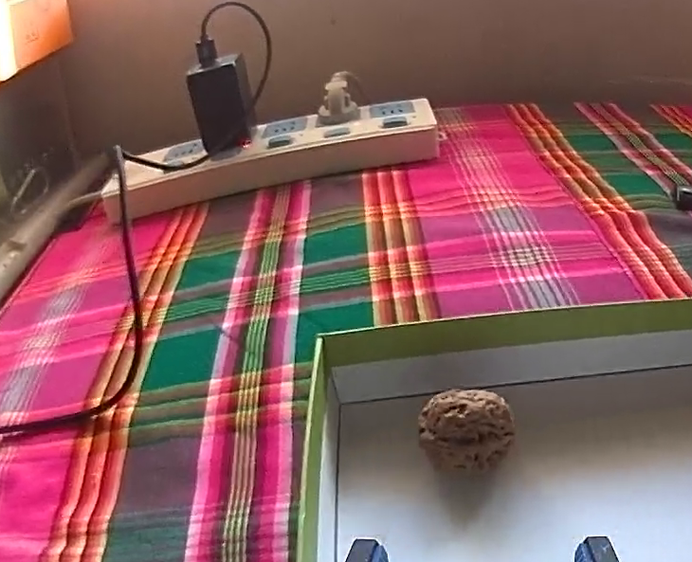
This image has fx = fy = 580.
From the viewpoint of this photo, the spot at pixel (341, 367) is 21.3 centimetres away.
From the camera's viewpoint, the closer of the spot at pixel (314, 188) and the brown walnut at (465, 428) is the brown walnut at (465, 428).
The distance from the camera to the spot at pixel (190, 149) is 45.4 centimetres.
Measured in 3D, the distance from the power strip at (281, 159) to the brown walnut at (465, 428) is 28.4 centimetres.
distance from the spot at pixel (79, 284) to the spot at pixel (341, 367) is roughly 23.4 centimetres
